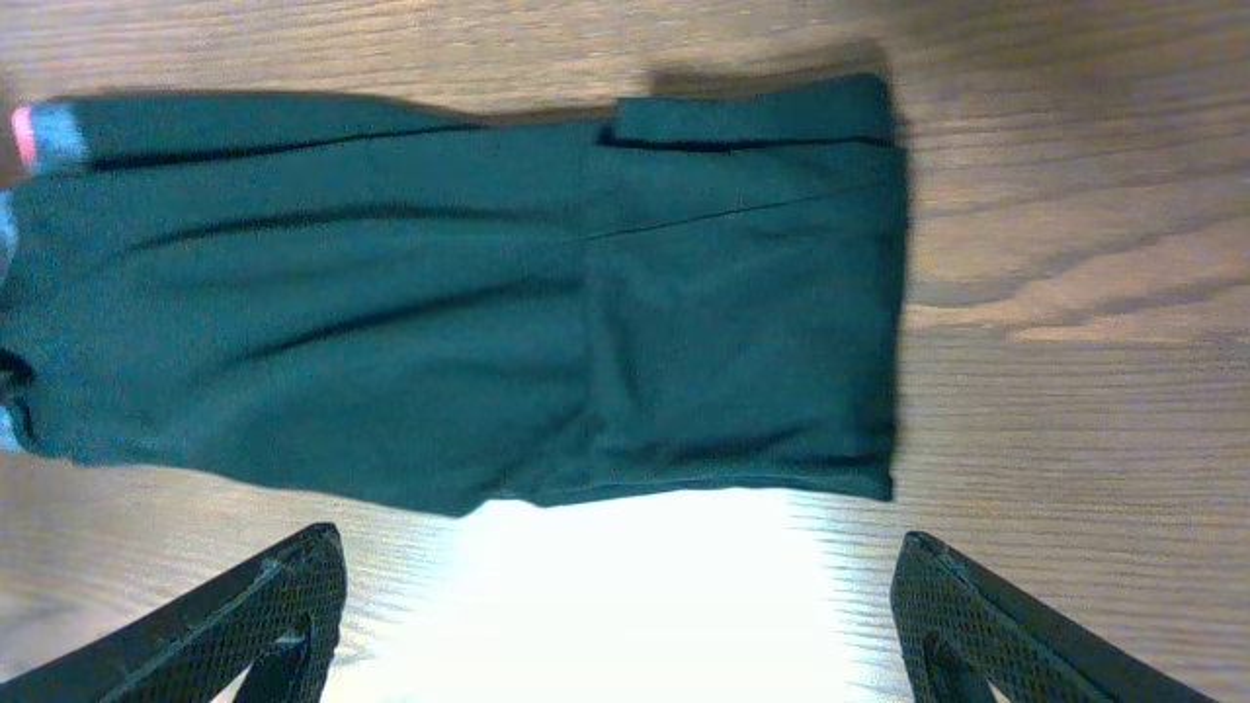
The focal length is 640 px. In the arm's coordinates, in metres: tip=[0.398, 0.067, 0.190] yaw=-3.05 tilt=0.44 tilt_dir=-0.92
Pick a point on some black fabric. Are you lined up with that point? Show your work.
Black fabric: at (362, 299)
Spot straight below the gripper: (726, 401)
Error right in the image ≈ -0.182 m
Error up in the image ≈ 0.045 m
Image right, in the arm's axes = (cos(yaw), sin(yaw)) = (cos(-3.05), sin(-3.05)) = (-0.996, -0.091)
Image up, in the arm's axes = (-sin(yaw), cos(yaw)) = (0.091, -0.996)
Move = error right × image right + error up × image up = -0.182 × (-0.996, -0.091) + 0.045 × (0.091, -0.996) = (0.185, -0.028) m
Goal = tip + move = (0.398, 0.067) + (0.185, -0.028) = (0.583, 0.039) m
Distance to move = √(0.185² + (-0.028)²) = 0.187 m
Lined up (within 0.02 m)? 0.187 ≥ 0.02, so no
